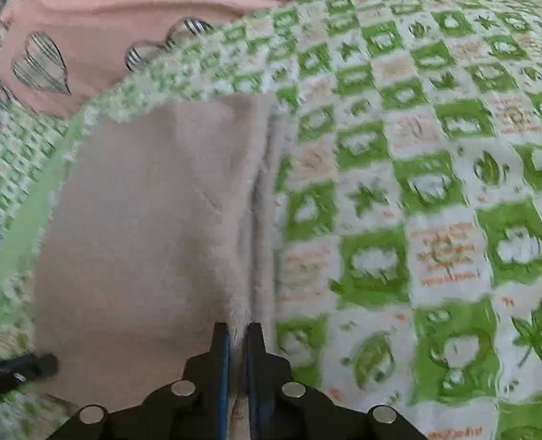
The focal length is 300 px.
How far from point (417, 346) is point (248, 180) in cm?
12.4

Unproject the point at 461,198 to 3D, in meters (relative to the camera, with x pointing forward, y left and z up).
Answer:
(0.137, -0.103, 0.015)

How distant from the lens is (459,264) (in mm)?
119

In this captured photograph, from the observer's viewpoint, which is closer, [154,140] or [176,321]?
[176,321]

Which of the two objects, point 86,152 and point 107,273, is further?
point 86,152

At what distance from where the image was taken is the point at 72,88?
21.57 inches

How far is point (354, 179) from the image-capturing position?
185 mm

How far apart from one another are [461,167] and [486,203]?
0.095 ft

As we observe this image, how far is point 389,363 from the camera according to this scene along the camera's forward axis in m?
0.108

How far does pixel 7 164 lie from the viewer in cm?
52.3

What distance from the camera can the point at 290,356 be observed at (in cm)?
13.5

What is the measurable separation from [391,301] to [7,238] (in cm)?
76.0

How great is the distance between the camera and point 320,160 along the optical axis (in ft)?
0.710

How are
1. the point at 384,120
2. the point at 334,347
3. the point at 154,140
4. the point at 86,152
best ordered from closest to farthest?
the point at 334,347
the point at 384,120
the point at 154,140
the point at 86,152

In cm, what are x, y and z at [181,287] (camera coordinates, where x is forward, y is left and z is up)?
(13.7, 4.3, -3.3)

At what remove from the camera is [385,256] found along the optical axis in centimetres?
14.3

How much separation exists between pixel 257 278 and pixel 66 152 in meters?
0.568

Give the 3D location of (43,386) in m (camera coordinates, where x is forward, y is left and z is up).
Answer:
(0.158, 0.182, -0.131)

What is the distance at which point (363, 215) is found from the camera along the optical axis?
166mm

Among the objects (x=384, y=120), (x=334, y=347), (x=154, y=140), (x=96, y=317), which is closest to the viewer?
(x=334, y=347)

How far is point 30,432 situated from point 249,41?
0.566 metres

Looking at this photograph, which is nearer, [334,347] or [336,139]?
[334,347]

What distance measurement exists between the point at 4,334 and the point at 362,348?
0.498 metres
